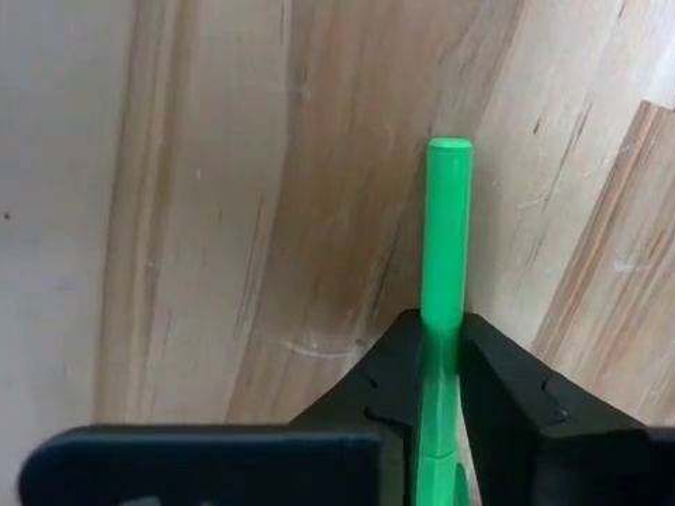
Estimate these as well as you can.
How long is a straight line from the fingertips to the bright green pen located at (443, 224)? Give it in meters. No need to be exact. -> The bright green pen located at (443, 224) is located 0.03 m from the end effector's fingertips.
